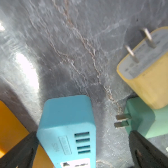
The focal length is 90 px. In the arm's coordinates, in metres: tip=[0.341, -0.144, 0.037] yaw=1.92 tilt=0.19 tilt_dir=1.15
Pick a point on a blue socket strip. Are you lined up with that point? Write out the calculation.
Blue socket strip: pixel (68, 123)
Where the gripper would land: (81, 136)
Offset right in the picture ≈ -0.012 m
Offset up in the picture ≈ 0.030 m
Picture right, in the arm's axes = (cos(yaw), sin(yaw)) = (cos(1.92), sin(1.92)) = (-0.342, 0.940)
Picture up, in the arm's axes = (-sin(yaw), cos(yaw)) = (-0.940, -0.342)
Move = offset right · picture right + offset up · picture up = -0.012 · (-0.342, 0.940) + 0.030 · (-0.940, -0.342) = (-0.024, -0.022) m
New position = tip + move = (0.341, -0.144) + (-0.024, -0.022) = (0.317, -0.166) m
Distance to move = √((-0.024)² + (-0.022)²) = 0.033 m
Lined up (within 0.02 m)? 0.033 ≥ 0.02, so no
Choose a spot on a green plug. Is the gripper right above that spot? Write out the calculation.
Green plug: pixel (154, 120)
Where the gripper would land: (81, 136)
Offset right in the picture ≈ 0.068 m
Offset up in the picture ≈ 0.019 m
Picture right, in the arm's axes = (cos(yaw), sin(yaw)) = (cos(1.92), sin(1.92)) = (-0.342, 0.940)
Picture up, in the arm's axes = (-sin(yaw), cos(yaw)) = (-0.940, -0.342)
Move = offset right · picture right + offset up · picture up = 0.068 · (-0.342, 0.940) + 0.019 · (-0.940, -0.342) = (-0.041, 0.057) m
New position = tip + move = (0.341, -0.144) + (-0.041, 0.057) = (0.300, -0.087) m
Distance to move = √((-0.041)² + 0.057²) = 0.070 m
Lined up (within 0.02 m)? 0.070 ≥ 0.02, so no
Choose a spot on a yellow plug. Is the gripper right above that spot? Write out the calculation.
Yellow plug: pixel (161, 70)
Where the gripper would land: (81, 136)
Offset right in the picture ≈ 0.050 m
Offset up in the picture ≈ 0.069 m
Picture right, in the arm's axes = (cos(yaw), sin(yaw)) = (cos(1.92), sin(1.92)) = (-0.342, 0.940)
Picture up, in the arm's axes = (-sin(yaw), cos(yaw)) = (-0.940, -0.342)
Move = offset right · picture right + offset up · picture up = 0.050 · (-0.342, 0.940) + 0.069 · (-0.940, -0.342) = (-0.082, 0.023) m
New position = tip + move = (0.341, -0.144) + (-0.082, 0.023) = (0.259, -0.121) m
Distance to move = √((-0.082)² + 0.023²) = 0.085 m
Lined up (within 0.02 m)? 0.085 ≥ 0.02, so no
